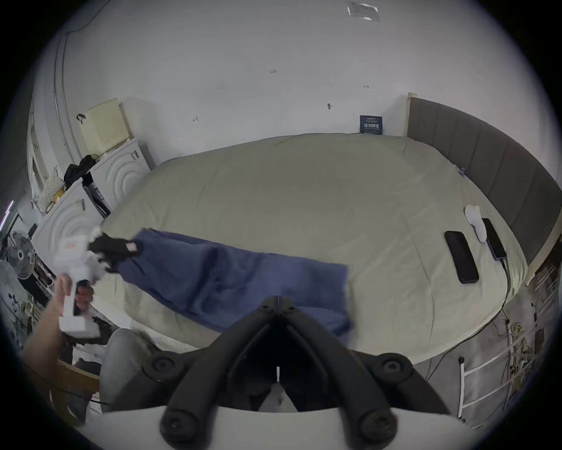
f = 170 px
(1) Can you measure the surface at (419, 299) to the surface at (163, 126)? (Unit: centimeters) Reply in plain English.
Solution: As the crow flies, the surface at (419, 299) to the surface at (163, 126) is 177.6 cm.
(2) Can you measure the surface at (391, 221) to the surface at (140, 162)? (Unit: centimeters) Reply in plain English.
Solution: As the crow flies, the surface at (391, 221) to the surface at (140, 162) is 173.3 cm.
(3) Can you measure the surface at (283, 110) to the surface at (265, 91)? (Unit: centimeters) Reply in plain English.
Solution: As the crow flies, the surface at (283, 110) to the surface at (265, 91) is 18.3 cm.
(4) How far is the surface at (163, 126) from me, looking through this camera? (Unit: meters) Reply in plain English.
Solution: Looking through the camera, the surface at (163, 126) is about 1.014 m away.
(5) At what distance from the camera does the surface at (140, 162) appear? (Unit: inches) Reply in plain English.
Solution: From the viewpoint of this photo, the surface at (140, 162) is 40.8 in away.
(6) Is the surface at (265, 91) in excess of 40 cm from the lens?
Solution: yes
